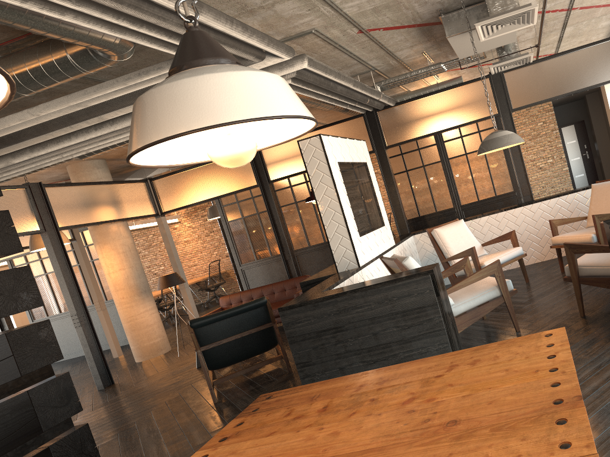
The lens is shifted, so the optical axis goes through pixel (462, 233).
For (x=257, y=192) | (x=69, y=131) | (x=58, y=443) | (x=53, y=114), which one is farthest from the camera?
(x=257, y=192)

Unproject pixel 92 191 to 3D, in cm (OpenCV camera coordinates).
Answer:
(-524, -59, 701)

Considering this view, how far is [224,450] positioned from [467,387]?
0.73m

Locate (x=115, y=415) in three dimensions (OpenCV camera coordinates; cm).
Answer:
(-352, 185, 504)

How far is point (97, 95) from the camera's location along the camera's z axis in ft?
12.4

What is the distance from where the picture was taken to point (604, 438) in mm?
2354

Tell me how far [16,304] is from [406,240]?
397 cm

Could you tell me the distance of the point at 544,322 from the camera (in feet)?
13.9

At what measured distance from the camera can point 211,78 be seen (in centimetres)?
87

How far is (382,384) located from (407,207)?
23.7 feet

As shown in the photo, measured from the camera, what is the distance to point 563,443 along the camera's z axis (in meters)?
1.01

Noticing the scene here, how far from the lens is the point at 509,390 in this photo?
132cm

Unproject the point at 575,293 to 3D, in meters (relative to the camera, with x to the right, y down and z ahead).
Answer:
(0.94, 0.50, 4.10)

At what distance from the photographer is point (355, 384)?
1679 millimetres

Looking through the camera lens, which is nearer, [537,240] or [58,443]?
[58,443]

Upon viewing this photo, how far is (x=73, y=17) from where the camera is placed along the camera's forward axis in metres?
2.62

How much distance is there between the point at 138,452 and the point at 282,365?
1520 millimetres

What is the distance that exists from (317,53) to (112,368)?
6001 millimetres

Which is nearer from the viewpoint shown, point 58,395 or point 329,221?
point 58,395

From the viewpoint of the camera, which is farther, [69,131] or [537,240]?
[537,240]

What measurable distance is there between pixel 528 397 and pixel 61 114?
457 cm

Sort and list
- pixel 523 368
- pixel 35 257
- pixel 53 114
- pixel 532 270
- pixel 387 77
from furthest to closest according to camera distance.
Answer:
1. pixel 35 257
2. pixel 387 77
3. pixel 532 270
4. pixel 53 114
5. pixel 523 368

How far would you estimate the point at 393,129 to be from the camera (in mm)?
7507
